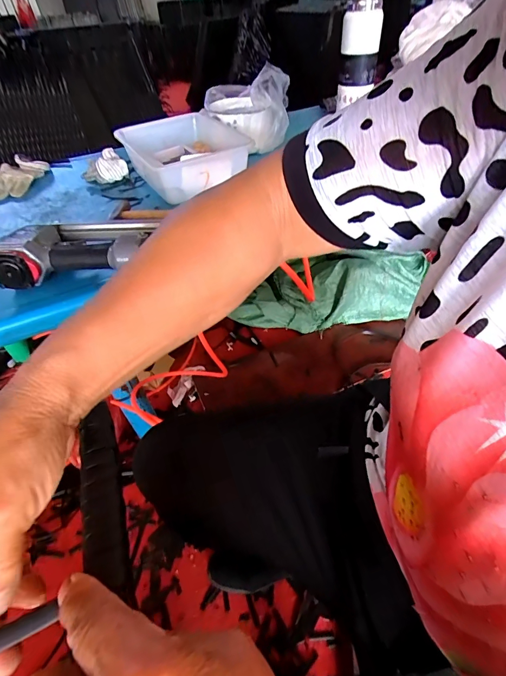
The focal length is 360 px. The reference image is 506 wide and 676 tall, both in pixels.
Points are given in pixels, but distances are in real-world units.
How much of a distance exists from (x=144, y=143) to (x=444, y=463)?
886 mm

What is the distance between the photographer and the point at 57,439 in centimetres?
17.1

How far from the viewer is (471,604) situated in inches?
7.26

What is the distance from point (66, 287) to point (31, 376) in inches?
15.54

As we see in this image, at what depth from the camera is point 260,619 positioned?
63.7 centimetres

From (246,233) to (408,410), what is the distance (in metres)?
0.15

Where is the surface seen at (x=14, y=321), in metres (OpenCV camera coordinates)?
(-0.316, -0.021, 0.481)

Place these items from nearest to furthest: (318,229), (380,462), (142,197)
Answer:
(318,229)
(380,462)
(142,197)

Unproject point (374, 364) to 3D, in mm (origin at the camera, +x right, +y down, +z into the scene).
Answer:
(335, 74, 1007)

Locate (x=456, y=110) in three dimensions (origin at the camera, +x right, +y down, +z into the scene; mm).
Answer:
(99, -110, 177)

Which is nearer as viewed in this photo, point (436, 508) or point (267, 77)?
point (436, 508)

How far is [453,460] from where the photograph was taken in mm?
192

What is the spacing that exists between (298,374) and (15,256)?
715 mm

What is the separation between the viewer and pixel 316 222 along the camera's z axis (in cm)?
24.5

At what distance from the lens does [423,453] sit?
21.2 cm

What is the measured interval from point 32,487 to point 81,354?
0.212 ft

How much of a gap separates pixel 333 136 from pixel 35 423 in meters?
0.22

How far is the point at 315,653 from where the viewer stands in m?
0.60

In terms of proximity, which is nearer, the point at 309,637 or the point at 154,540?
the point at 309,637

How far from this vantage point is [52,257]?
502 millimetres

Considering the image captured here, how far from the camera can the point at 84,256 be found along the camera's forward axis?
1.651 feet

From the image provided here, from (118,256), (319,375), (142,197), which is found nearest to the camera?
(118,256)

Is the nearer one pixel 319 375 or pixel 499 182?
pixel 499 182
